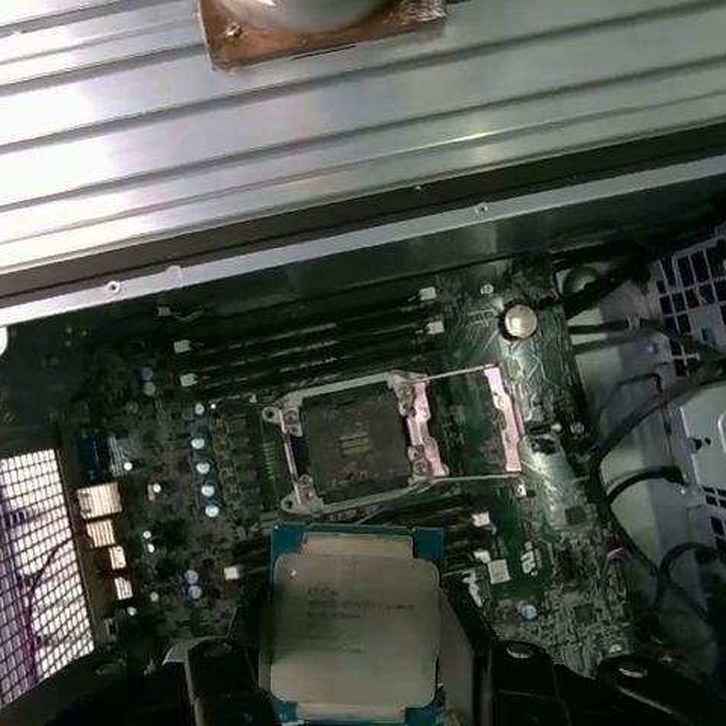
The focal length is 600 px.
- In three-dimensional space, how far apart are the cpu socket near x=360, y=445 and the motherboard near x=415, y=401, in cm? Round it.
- 4 cm
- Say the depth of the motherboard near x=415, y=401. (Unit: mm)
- 359 mm
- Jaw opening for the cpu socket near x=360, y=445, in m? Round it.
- 0.09 m
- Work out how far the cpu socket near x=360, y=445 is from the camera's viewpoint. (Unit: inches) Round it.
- 14 in
